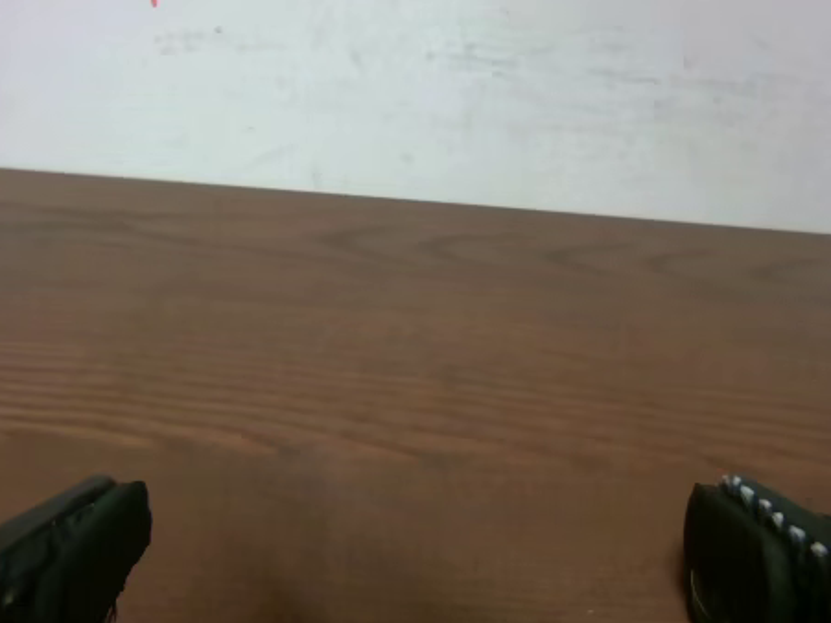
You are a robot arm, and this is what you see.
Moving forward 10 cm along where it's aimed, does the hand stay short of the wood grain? Yes
